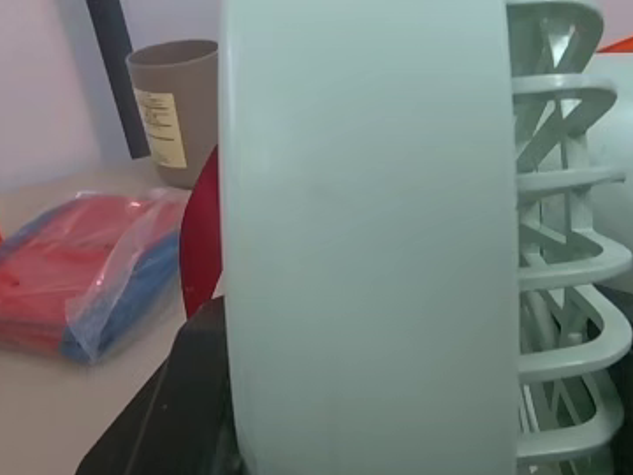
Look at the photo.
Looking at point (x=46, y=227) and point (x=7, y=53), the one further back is point (x=7, y=53).
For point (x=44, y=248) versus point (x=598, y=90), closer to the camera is point (x=598, y=90).
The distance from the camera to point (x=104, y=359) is 37.4cm.
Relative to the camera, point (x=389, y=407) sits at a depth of 5.7cm.
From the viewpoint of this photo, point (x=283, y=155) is 5.9cm away.
